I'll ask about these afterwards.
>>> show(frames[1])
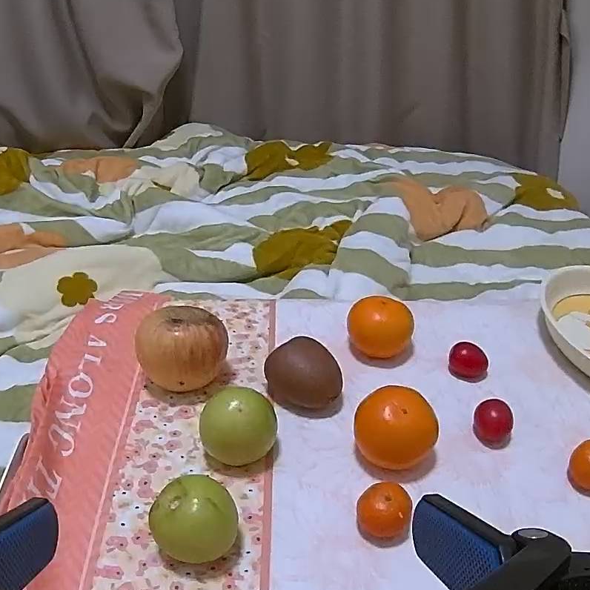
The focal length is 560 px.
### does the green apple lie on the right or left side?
left

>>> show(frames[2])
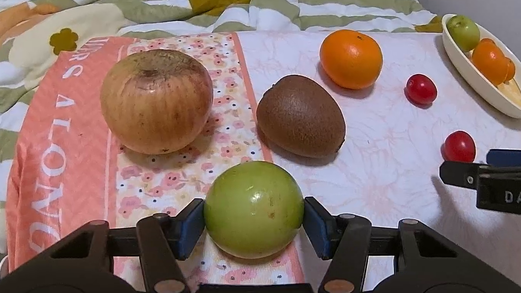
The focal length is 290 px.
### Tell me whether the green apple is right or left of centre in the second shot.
right

